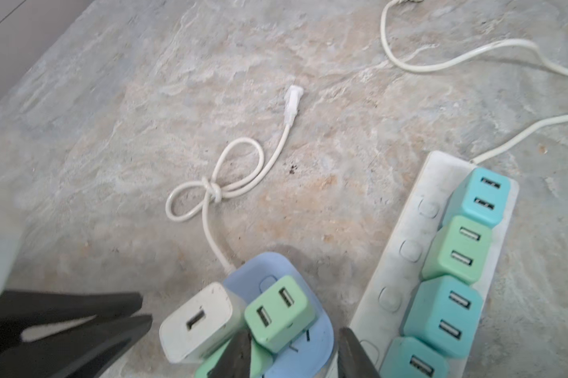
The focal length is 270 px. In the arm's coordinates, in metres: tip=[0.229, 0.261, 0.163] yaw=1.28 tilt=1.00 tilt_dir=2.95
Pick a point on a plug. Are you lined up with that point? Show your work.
Plug: at (198, 326)
Spot straight below the gripper: (317, 348)
Offset right in the picture ≈ -0.068 m
Offset up in the picture ≈ 0.010 m
Picture right, in the arm's axes = (cos(yaw), sin(yaw)) = (cos(1.28), sin(1.28)) = (0.287, 0.958)
Picture up, in the arm's axes = (-sin(yaw), cos(yaw)) = (-0.958, 0.287)
Move = offset right * picture right + offset up * picture up = -0.068 * (0.287, 0.958) + 0.010 * (-0.958, 0.287) = (-0.029, -0.062) m
Goal = tip + move = (0.229, 0.261) + (-0.029, -0.062) = (0.200, 0.199) m
Length of the move = sqrt((-0.029)^2 + (-0.062)^2) = 0.068 m
Lined up (within 0.02 m)? 0.068 >= 0.02, so no
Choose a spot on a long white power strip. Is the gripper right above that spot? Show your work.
Long white power strip: at (375, 323)
Spot straight below the gripper: (317, 348)
Offset right in the picture ≈ 0.045 m
Offset up in the picture ≈ 0.017 m
Picture right, in the arm's axes = (cos(yaw), sin(yaw)) = (cos(1.28), sin(1.28)) = (0.287, 0.958)
Picture up, in the arm's axes = (-sin(yaw), cos(yaw)) = (-0.958, 0.287)
Move = offset right * picture right + offset up * picture up = 0.045 * (0.287, 0.958) + 0.017 * (-0.958, 0.287) = (-0.003, 0.048) m
Goal = tip + move = (0.229, 0.261) + (-0.003, 0.048) = (0.226, 0.309) m
Length of the move = sqrt((-0.003)^2 + 0.048^2) = 0.048 m
Lined up (within 0.02 m)? 0.048 >= 0.02, so no
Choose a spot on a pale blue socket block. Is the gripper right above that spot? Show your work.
Pale blue socket block: at (444, 308)
Spot straight below the gripper: (317, 348)
Offset right in the picture ≈ 0.081 m
Offset up in the picture ≈ 0.020 m
Picture right, in the arm's axes = (cos(yaw), sin(yaw)) = (cos(1.28), sin(1.28)) = (0.287, 0.958)
Picture up, in the arm's axes = (-sin(yaw), cos(yaw)) = (-0.958, 0.287)
Move = offset right * picture right + offset up * picture up = 0.081 * (0.287, 0.958) + 0.020 * (-0.958, 0.287) = (0.004, 0.083) m
Goal = tip + move = (0.229, 0.261) + (0.004, 0.083) = (0.233, 0.344) m
Length of the move = sqrt(0.004^2 + 0.083^2) = 0.083 m
Lined up (within 0.02 m)? 0.083 >= 0.02, so no
